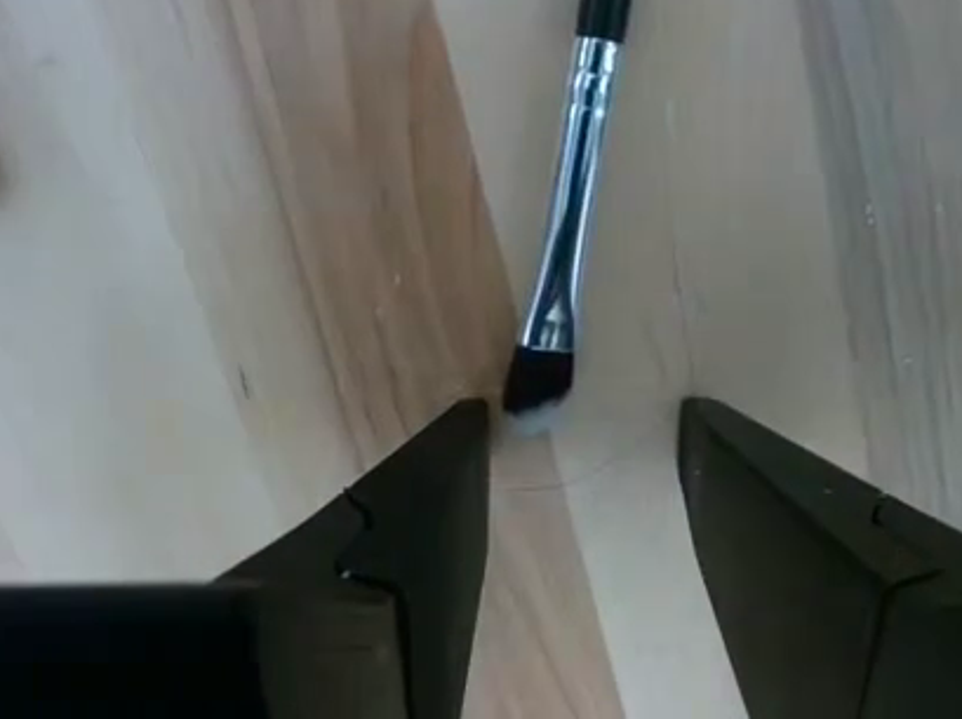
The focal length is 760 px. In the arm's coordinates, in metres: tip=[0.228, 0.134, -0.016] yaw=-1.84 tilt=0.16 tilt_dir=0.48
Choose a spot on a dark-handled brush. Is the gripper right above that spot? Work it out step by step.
Dark-handled brush: pixel (539, 377)
Where the gripper would land: (597, 436)
Offset right in the image ≈ -0.008 m
Offset up in the image ≈ 0.009 m
Image right, in the arm's axes = (cos(yaw), sin(yaw)) = (cos(-1.84), sin(-1.84)) = (-0.266, -0.964)
Image up, in the arm's axes = (-sin(yaw), cos(yaw)) = (0.964, -0.266)
Move = offset right * image right + offset up * image up = -0.008 * (-0.266, -0.964) + 0.009 * (0.964, -0.266) = (0.011, 0.005) m
Goal = tip + move = (0.228, 0.134) + (0.011, 0.005) = (0.239, 0.139) m
Length of the move = sqrt(0.011^2 + 0.005^2) = 0.012 m
Lined up (within 0.02 m)? 0.012 < 0.02, so yes
